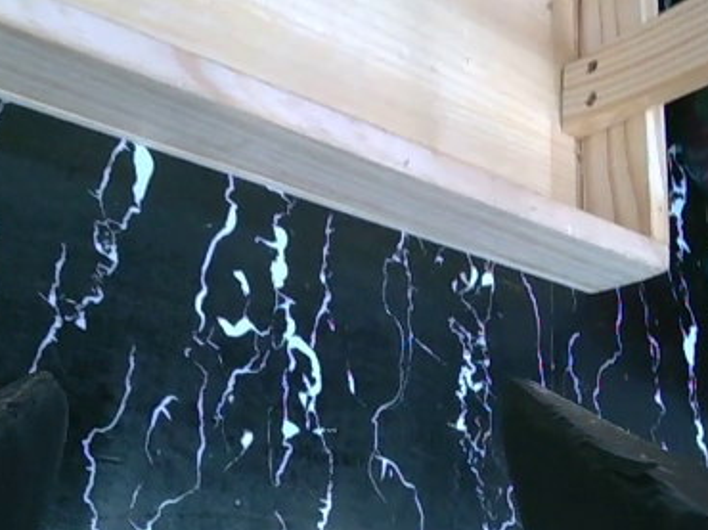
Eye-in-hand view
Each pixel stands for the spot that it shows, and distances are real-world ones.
The Euclidean distance from point (469, 138) to point (52, 330) measures 24.8 centimetres.
In the comparison between point (73, 463) and point (469, 138), the closer to the camera is point (73, 463).
distance from point (69, 58) to point (71, 529) is roughly 17.0 centimetres
From where the picture was taken, point (69, 58) is about 26.1 centimetres away.
Point (287, 52) and point (293, 257) sit about 10.2 centimetres from each other.
Point (52, 330) is at a depth of 27.5 centimetres.
The distance from the camera to point (287, 52) is 36.5 centimetres.
Between point (293, 257) and point (71, 529), the one more in the foreground is point (71, 529).
